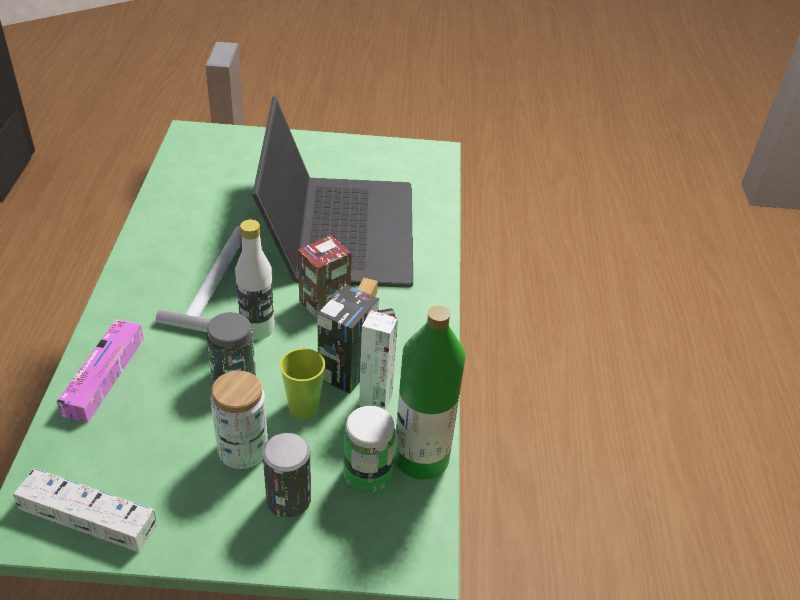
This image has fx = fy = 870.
(1) Who is nearer to the camera, the can at (x=287, y=475) or the surface at (x=148, y=178)?
Solution: the can at (x=287, y=475)
(2) Can you see whether the surface at (x=301, y=258) or the surface at (x=293, y=483) is farther from the camera?
Solution: the surface at (x=301, y=258)
(3) quick q: the box at (x=86, y=509) under 2.4 m from the cam? Reply YES or NO.
Solution: YES
(4) What is the true 3D distance from the surface at (x=235, y=442) to the box at (x=86, y=509)? (Unit: m)
Solution: 0.2 m
(5) Please tell me whether the surface at (x=635, y=84) or the surface at (x=365, y=214) is farther from the camera.
Solution: the surface at (x=635, y=84)
(6) What depth does the camera see the surface at (x=107, y=539) at? (Unit: m)
Solution: 1.2 m
(7) what depth is the surface at (x=235, y=442) at
(Unit: m)
Solution: 1.3 m
(8) How long would a straight line from the can at (x=287, y=475) to the surface at (x=365, y=214) be? (Unit: m)
Solution: 0.7 m
